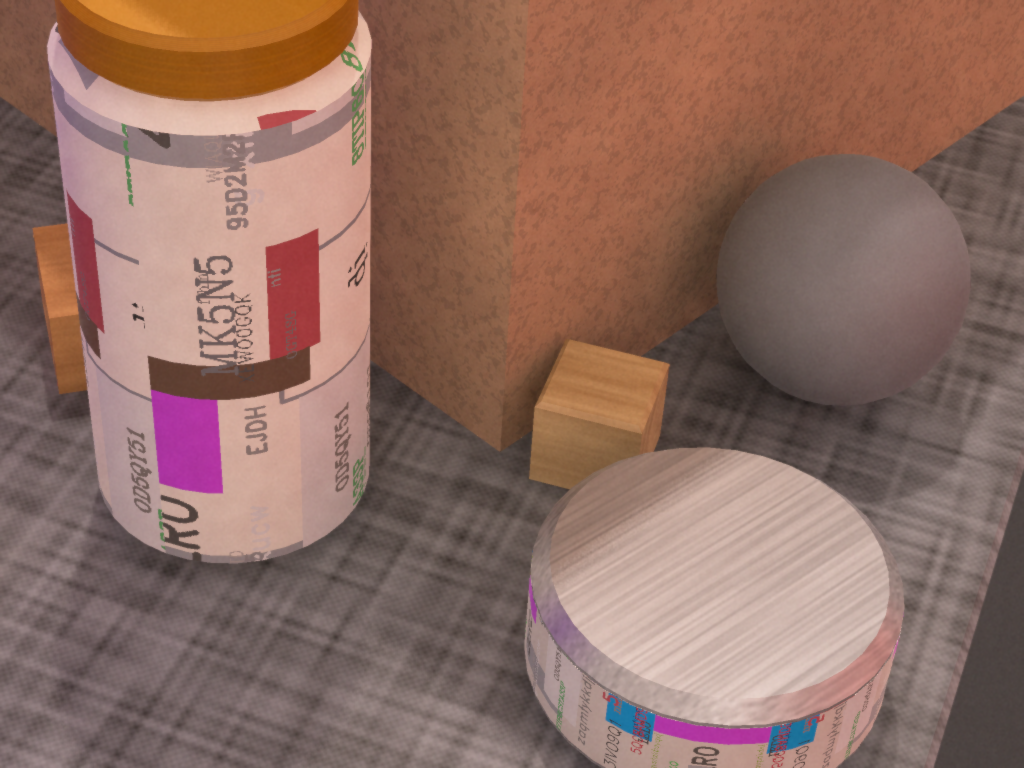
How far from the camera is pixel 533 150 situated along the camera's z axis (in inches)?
18.88

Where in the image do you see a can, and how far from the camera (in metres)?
(710, 615), 0.454 metres

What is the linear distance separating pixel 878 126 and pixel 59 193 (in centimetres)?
24.4

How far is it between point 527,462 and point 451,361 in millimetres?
33

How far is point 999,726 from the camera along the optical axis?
4.414ft

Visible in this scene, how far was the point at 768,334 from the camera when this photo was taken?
52.8cm

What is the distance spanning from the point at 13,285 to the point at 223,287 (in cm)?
16.1

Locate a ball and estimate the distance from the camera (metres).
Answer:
(843, 279), 0.514 metres

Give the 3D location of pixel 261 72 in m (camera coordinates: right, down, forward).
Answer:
(-0.050, -0.062, 0.410)

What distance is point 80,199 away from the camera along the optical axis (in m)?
0.441

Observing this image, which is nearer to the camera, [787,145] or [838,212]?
[838,212]

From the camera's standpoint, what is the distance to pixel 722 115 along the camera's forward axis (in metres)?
0.537

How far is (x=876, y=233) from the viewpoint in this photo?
515 millimetres

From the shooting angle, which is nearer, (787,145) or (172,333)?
(172,333)

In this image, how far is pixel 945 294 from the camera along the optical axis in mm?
523

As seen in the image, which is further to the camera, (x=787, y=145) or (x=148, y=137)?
(x=787, y=145)

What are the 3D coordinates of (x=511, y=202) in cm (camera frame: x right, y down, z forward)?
(0.0, -4.3, 48.7)

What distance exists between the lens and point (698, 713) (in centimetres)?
43.7

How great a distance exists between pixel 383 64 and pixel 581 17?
5.6cm
